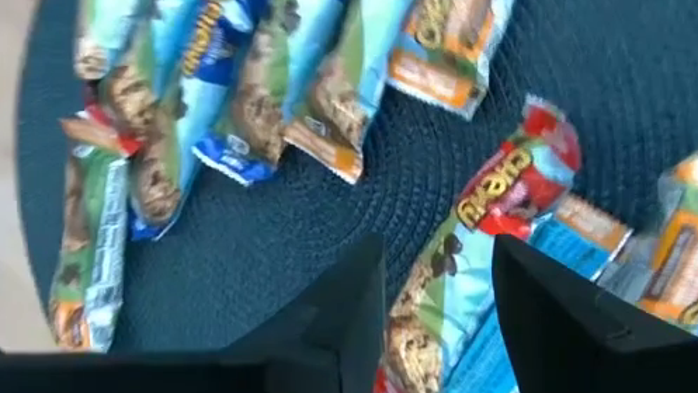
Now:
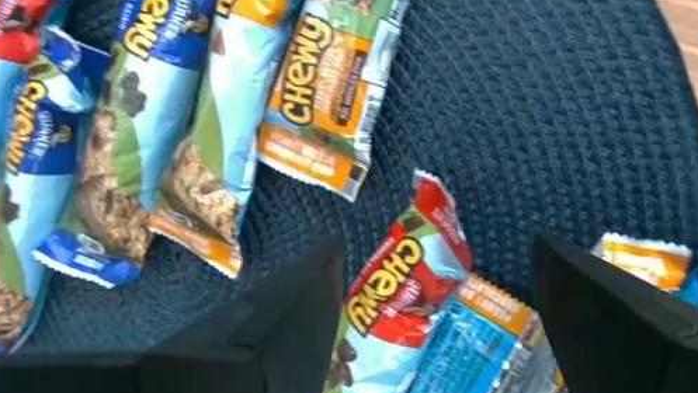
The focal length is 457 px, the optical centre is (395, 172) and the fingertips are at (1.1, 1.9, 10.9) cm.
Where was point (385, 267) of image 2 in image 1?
[497, 171]
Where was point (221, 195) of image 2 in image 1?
[354, 105]
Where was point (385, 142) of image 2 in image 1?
[500, 73]
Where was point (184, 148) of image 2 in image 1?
[329, 61]
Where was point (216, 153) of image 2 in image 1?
[356, 67]
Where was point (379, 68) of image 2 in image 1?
[505, 3]
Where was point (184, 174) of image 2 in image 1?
[327, 84]
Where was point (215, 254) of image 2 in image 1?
[339, 162]
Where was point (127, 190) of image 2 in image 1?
[274, 98]
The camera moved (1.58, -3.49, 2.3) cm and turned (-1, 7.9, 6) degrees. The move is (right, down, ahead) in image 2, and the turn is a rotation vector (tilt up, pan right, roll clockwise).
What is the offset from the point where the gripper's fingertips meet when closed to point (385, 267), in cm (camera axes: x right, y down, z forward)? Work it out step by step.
Match in image 1: (497, 171)
Lens distortion: small
Without the rotation = (497, 171) rotated by (1, -7.9, -6) degrees = (432, 156)
Parallax in y = 156 - 267 = -111 px
Pixels from centre = 156 - 172 = -16 px
Depth = (focal length · move down - pixels from centre · move ahead) / parallax = (457 · (-3.49) - (-16) · 2.3) / (-111) = (-1594.93 - (-36.8)) / (-111) = -1558.13 / (-111) = 14.0 cm
Right of the camera = (x - centre x) · depth / focal length = (385 - 395) · 14.0 / 457 = -0.3 cm
Down from the camera = (y - centre y) · depth / focal length = (267 - 172) · 14.0 / 457 = 2.9 cm
From the fingertips = (right, down, depth) - fingertips = (-0.3, 2.9, 14.0) - (1.1, 1.9, 10.9) = (-1.4, 1.0, 3.1) cm
Would the fingertips close on that exact spot? no
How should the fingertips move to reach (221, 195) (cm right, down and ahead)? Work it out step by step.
Match in image 1: (354, 105)
Lens distortion: small
Without the rotation = (354, 105) rotated by (1, -7.9, -6) degrees = (282, 103)
Parallax in y = 103 - 195 = -92 px
Pixels from centre = 103 - 172 = -69 px
Depth = (focal length · move down - pixels from centre · move ahead) / parallax = (457 · (-3.49) - (-69) · 2.3) / (-92) = (-1594.93 - (-158.7)) / (-92) = -1436.23 / (-92) = 15.6 cm
Right of the camera = (x - centre x) · depth / focal length = (221 - 395) · 15.6 / 457 = -5.9 cm
Down from the camera = (y - centre y) · depth / focal length = (195 - 172) · 15.6 / 457 = 0.8 cm
From the fingertips = (right, down, depth) - fingertips = (-5.9, 0.8, 15.6) - (1.1, 1.9, 10.9) = (-7.0, -1.1, 4.7) cm
Would the fingertips close on that exact spot? no
